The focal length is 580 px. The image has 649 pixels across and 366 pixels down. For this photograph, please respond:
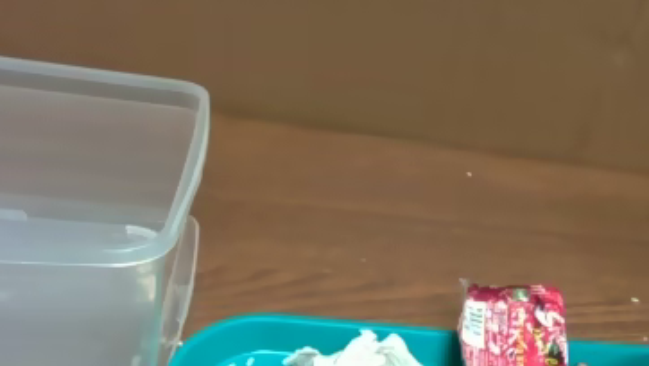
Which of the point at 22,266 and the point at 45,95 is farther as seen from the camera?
the point at 45,95

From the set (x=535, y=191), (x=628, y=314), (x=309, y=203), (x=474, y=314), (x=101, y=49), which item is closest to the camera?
(x=474, y=314)

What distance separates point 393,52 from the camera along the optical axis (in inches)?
23.42

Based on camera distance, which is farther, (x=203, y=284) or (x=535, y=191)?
(x=535, y=191)

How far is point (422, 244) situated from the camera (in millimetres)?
456

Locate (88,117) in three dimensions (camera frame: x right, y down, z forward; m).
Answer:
(-0.139, -0.039, 0.383)

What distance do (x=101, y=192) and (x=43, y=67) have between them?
8.3 cm

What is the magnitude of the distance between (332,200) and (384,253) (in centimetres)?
8.2

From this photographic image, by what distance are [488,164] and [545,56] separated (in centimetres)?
12.7

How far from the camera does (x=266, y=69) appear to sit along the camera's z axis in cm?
60.8

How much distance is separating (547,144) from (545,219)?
15.1 centimetres

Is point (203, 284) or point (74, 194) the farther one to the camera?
point (74, 194)

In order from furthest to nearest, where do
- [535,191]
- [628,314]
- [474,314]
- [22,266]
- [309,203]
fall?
[535,191] → [309,203] → [628,314] → [474,314] → [22,266]

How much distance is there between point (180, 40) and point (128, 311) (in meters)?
0.405

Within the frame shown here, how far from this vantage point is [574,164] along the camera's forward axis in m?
0.643

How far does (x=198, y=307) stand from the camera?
364 mm

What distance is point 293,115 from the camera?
0.630m

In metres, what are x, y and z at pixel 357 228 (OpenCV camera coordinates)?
(0.028, 0.037, 0.464)

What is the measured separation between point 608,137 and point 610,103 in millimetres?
43

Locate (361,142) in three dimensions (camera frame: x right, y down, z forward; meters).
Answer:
(0.040, -0.041, 0.613)

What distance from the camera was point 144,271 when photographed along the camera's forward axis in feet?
0.765

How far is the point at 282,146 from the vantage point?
578mm

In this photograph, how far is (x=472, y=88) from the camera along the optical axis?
610 mm
